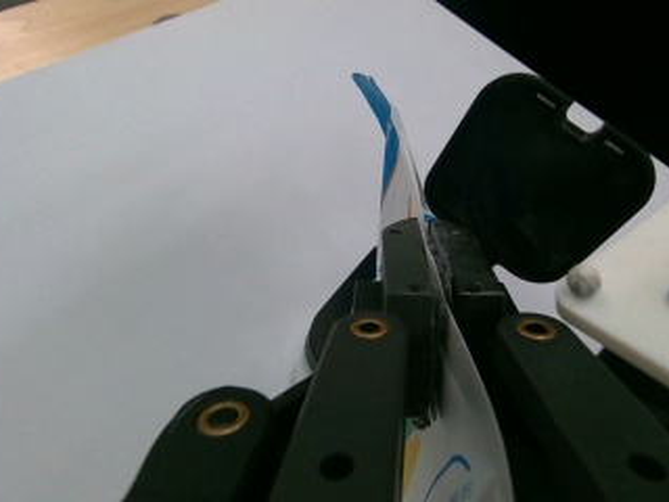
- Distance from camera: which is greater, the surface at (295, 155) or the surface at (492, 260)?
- The surface at (295, 155) is the more distant one.
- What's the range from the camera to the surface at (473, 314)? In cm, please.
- It's roughly 8.6 cm from the lens.
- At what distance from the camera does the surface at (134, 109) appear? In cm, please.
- It's roughly 31.9 cm from the lens.
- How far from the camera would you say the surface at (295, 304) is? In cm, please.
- Depth: 26.9 cm.
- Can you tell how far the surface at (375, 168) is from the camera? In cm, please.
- The camera is 33.3 cm from the surface at (375, 168).
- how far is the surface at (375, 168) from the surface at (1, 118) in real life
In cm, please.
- approx 23.6 cm
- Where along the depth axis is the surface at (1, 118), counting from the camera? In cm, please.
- About 29.6 cm.
